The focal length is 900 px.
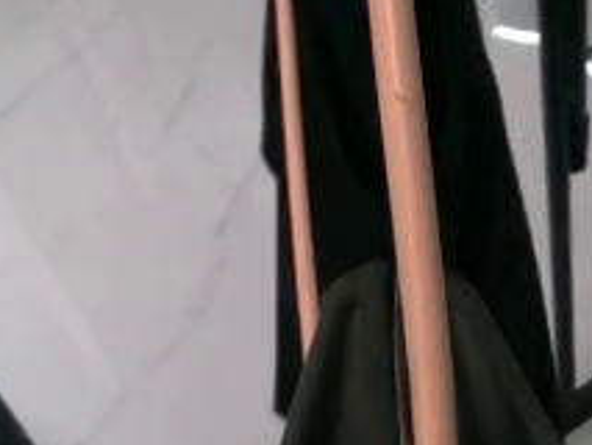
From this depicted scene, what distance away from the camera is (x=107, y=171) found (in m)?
1.85

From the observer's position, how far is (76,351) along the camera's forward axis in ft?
5.00

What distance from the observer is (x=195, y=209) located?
1.69 m

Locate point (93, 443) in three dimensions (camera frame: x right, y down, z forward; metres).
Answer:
(-0.313, 0.342, 1.378)

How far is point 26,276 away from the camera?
1.69 m

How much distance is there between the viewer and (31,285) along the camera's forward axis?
167.6 cm

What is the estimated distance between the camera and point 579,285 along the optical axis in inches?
53.99

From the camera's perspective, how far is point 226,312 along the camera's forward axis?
149.5 cm

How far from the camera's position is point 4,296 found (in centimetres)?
167.5

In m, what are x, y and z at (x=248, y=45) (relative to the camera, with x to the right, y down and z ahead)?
(-0.099, -0.381, 2.001)

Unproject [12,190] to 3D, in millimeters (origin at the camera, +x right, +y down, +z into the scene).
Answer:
(-585, -65, 1895)

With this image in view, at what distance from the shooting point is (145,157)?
1838 mm
